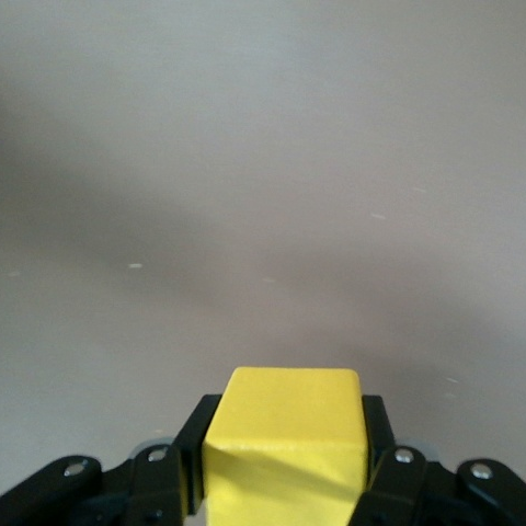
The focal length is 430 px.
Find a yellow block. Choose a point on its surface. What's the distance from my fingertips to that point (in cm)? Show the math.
Where the fingertips would meet: at (294, 419), depth ~ 16.4 cm
Yellow block: at (284, 444), depth ~ 12.4 cm
Ahead = object depth - fingertip depth = 12.4 - 16.4 = -4.0 cm
Right of the fingertips ~ 0.0 cm
Down from the fingertips ~ -0.7 cm
Straight-line distance = sqrt(ahead**2 + right**2 + down**2) = sqrt((-4.0)**2 + 0.0**2 + (-0.7)**2) = 4.1 cm
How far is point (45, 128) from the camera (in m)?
0.312
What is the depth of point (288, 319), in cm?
33.5
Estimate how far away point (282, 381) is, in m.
0.158
